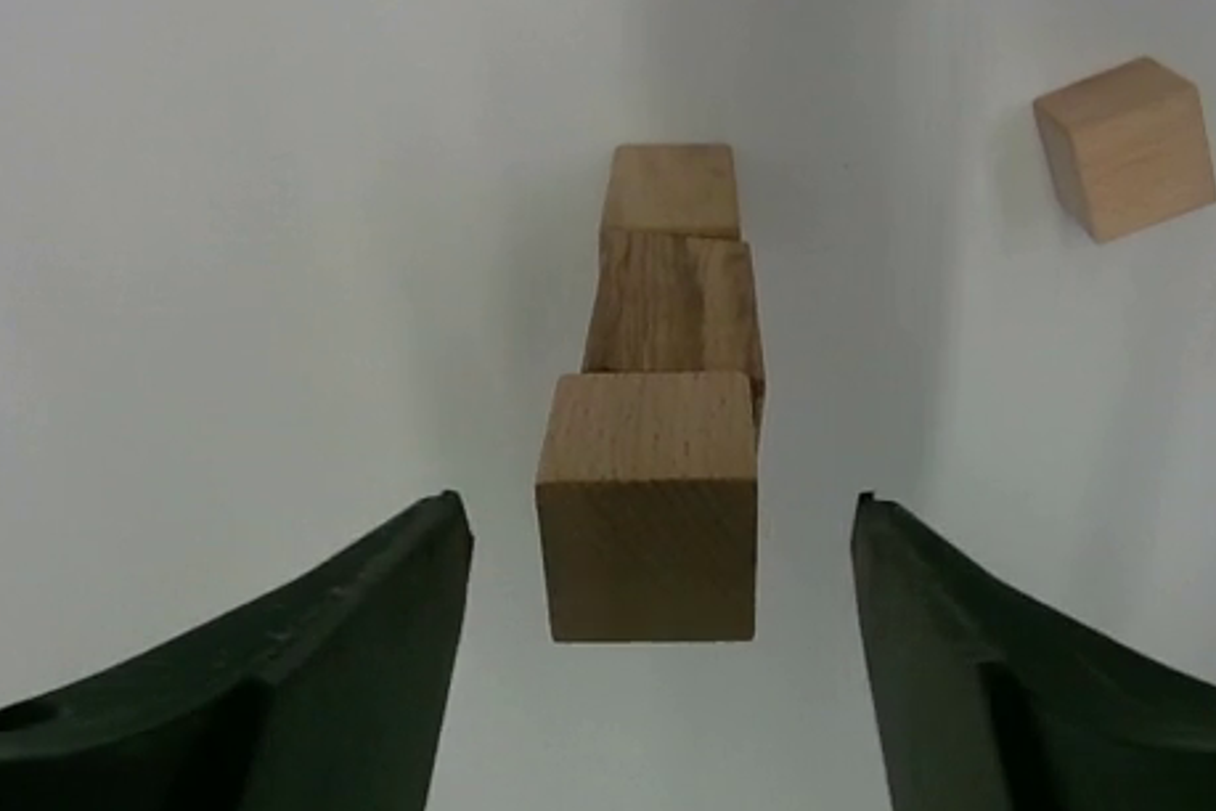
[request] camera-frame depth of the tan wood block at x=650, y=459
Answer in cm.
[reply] About 14.1 centimeters.
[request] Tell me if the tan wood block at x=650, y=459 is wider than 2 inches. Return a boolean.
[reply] False
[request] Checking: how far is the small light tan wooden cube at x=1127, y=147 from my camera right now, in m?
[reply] About 0.235 meters.
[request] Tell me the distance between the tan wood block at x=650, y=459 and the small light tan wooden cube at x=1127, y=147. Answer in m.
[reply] About 0.154 meters.
